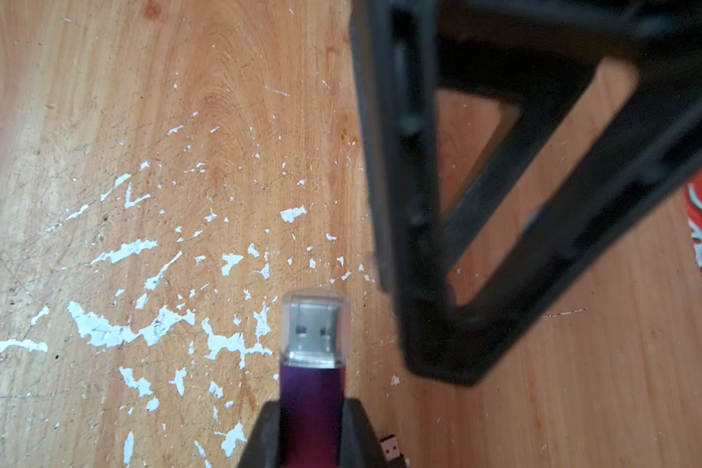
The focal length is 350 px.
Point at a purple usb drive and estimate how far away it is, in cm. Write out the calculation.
Position in the image: (313, 310)
Opposite edges: (279, 386), (343, 388)
Size in the image = sqrt((343 - 279)^2 + (388 - 386)^2) = 64 px
True size: about 1.7 cm
Depth = focal length * true size / size in the image = 350 * 1.7 / 64 = 9.3 cm
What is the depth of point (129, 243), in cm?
22.4
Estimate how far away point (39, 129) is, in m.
0.222
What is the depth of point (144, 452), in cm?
20.3
